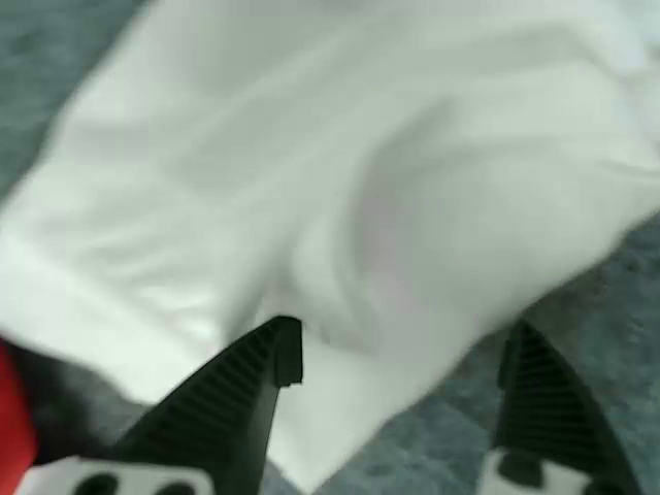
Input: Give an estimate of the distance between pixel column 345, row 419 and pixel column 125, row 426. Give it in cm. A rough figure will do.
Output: 8 cm.
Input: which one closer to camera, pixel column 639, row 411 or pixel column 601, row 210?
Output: Pixel column 601, row 210.
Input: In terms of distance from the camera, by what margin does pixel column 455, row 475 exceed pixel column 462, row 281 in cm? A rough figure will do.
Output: 3 cm.
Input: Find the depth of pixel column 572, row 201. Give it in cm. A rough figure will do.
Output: 13 cm.
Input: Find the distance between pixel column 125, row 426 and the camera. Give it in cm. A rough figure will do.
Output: 16 cm.
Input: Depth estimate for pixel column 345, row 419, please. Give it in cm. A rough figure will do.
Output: 16 cm.
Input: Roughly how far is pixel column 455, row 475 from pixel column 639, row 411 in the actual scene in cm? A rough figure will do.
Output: 7 cm.
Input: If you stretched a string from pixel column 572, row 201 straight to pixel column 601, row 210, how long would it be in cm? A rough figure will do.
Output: 1 cm.
